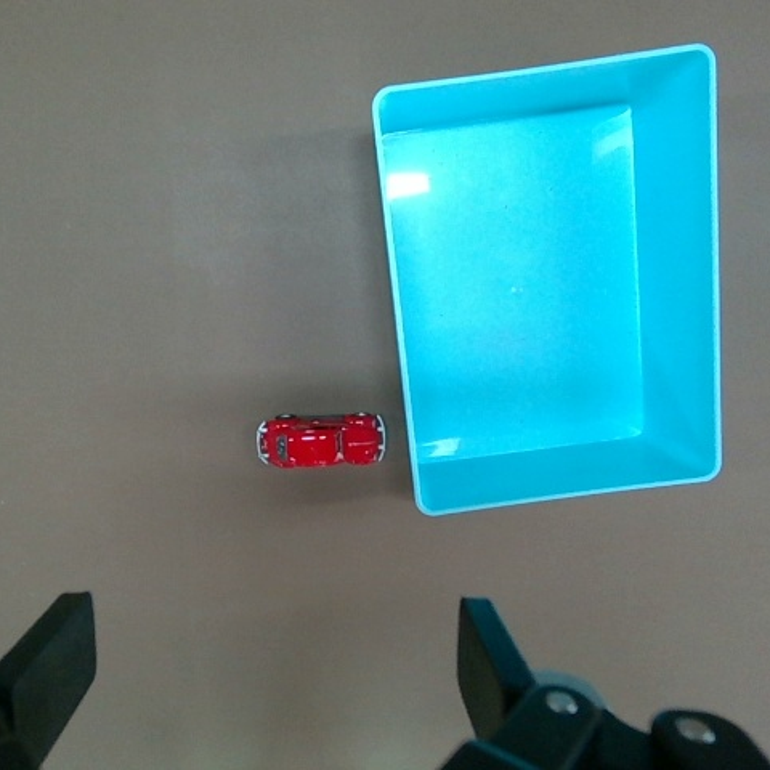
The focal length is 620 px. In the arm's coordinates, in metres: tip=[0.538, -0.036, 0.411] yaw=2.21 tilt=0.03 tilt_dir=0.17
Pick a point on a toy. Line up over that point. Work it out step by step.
Toy: pixel (331, 440)
Spot straight below the gripper: (314, 387)
Gap right in the picture ≈ 0.015 m
Gap up in the picture ≈ -0.041 m
Picture right, in the arm's axes = (cos(yaw), sin(yaw)) = (cos(2.21), sin(2.21)) = (-0.597, 0.803)
Picture up, in the arm's axes = (-sin(yaw), cos(yaw)) = (-0.803, -0.597)
Move = gap right × picture right + gap up × picture up = 0.015 × (-0.597, 0.803) + (-0.041) × (-0.803, -0.597) = (0.024, 0.037) m
Target = tip + move = (0.538, -0.036) + (0.024, 0.037) = (0.562, 0.001) m
Length of the move = √(0.024² + 0.037²) = 0.044 m
Lined up before moving (within 0.02 m)? 0.044 ≥ 0.02, so no
